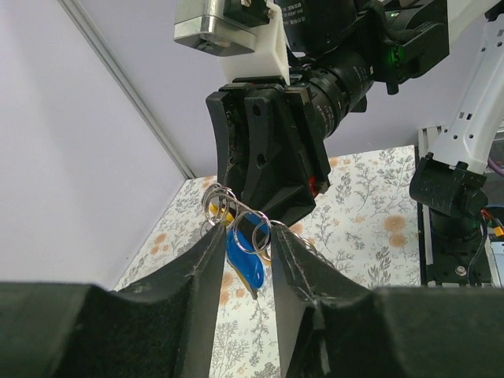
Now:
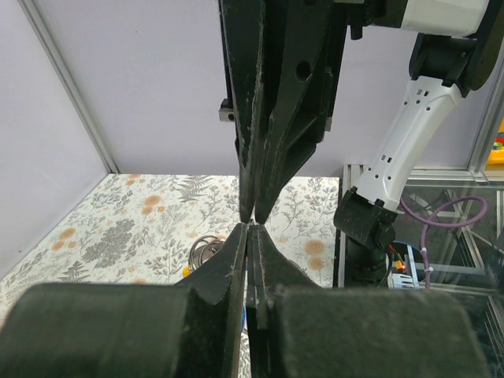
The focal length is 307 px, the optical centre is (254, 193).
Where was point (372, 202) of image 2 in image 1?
[453, 166]
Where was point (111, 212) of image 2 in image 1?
[193, 214]
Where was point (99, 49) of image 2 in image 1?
[159, 68]
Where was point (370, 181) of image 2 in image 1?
[448, 144]
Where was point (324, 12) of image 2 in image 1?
moved
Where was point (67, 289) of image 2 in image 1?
on the gripper
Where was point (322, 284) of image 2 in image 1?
[406, 263]
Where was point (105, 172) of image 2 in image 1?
[183, 179]
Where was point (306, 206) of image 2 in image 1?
[380, 181]
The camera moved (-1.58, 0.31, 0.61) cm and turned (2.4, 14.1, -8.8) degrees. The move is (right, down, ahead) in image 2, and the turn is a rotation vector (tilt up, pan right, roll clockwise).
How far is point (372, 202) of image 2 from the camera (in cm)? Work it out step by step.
Same point in image 1: (453, 166)
Lens distortion: small
Without the rotation = (453, 166) rotated by (-2.4, -14.1, 8.8) degrees = (360, 203)
Shift in x = 360 - 372 = -12 px
Pixels from centre = 360 - 254 = 106 px
Depth = (focal length * move right - pixels from centre * move ahead) / shift = (307 * (-1.58) - 106 * 0.61) / (-12) = (-485.06 - 64.66) / (-12) = -549.72 / (-12) = 45.8 cm
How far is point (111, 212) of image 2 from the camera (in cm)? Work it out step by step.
Same point in image 1: (193, 214)
Lens distortion: small
Without the rotation = (193, 214) rotated by (-2.4, -14.1, 8.8) degrees = (105, 213)
Shift in x = 105 - 111 = -6 px, too small to triangulate
Estimated depth ≈ 80.4 cm
